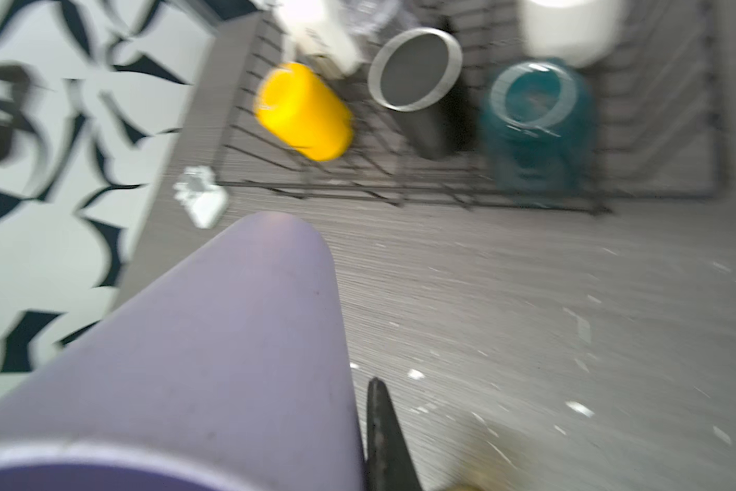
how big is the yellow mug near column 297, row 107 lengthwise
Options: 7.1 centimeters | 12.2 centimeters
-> 12.2 centimeters
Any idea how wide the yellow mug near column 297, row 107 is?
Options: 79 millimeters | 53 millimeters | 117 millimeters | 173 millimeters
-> 79 millimeters
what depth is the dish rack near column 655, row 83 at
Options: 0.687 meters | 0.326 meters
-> 0.326 meters
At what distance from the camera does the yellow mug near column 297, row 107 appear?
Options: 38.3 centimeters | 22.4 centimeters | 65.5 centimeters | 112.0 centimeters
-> 38.3 centimeters
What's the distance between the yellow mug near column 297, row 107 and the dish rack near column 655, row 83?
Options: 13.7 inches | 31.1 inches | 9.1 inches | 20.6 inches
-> 13.7 inches
